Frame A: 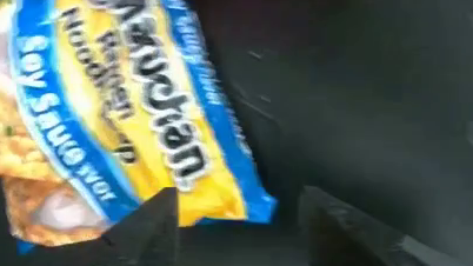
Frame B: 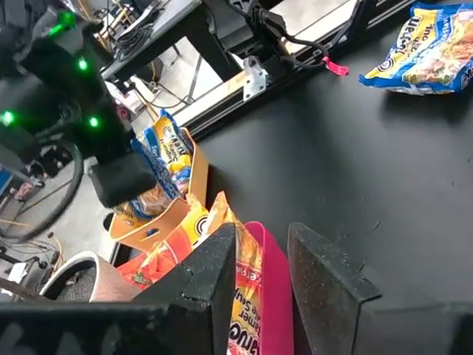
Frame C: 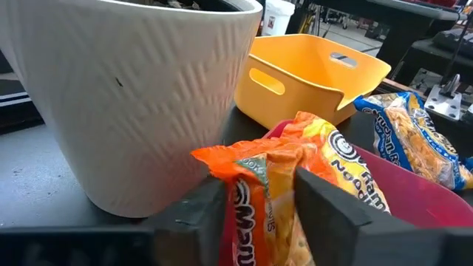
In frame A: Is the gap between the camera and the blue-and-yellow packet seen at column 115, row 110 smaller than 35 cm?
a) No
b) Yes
b
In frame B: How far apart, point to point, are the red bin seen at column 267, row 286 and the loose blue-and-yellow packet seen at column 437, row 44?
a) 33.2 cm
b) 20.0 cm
a
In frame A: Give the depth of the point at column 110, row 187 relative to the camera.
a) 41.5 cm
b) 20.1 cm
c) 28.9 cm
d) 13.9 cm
d
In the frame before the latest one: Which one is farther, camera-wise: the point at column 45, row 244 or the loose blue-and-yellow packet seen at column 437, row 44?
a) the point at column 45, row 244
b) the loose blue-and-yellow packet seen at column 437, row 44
a
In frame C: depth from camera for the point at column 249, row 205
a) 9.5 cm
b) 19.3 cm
a
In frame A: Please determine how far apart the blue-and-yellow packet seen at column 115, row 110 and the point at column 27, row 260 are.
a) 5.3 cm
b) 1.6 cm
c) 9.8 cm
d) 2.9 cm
c
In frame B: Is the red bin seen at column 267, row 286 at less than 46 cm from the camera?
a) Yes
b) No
a
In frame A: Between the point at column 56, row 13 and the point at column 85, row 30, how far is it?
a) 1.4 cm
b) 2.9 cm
a
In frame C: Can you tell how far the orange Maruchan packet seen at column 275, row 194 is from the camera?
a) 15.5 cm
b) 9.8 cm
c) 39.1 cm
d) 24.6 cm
b
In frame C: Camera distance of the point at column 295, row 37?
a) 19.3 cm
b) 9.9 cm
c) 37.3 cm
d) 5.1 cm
c
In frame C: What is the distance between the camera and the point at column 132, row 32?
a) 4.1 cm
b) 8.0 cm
b
